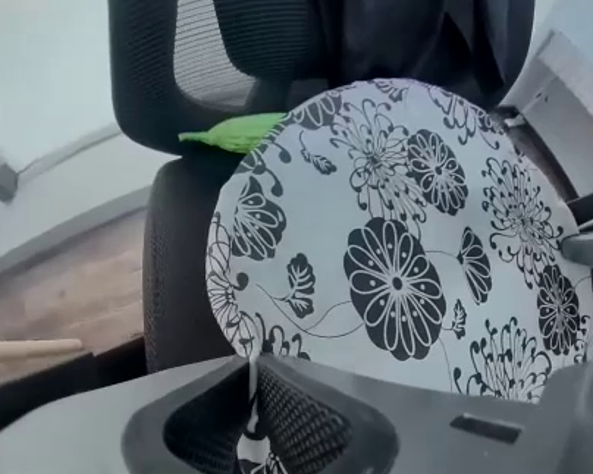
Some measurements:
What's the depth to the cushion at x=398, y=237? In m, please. around 0.172m
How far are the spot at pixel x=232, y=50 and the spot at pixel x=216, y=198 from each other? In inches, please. around 4.5in
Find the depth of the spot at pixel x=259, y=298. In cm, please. around 13.0cm
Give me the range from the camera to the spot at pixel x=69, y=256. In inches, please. around 18.7in
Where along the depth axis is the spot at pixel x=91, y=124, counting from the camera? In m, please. around 0.509m
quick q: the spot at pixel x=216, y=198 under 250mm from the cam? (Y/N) Y
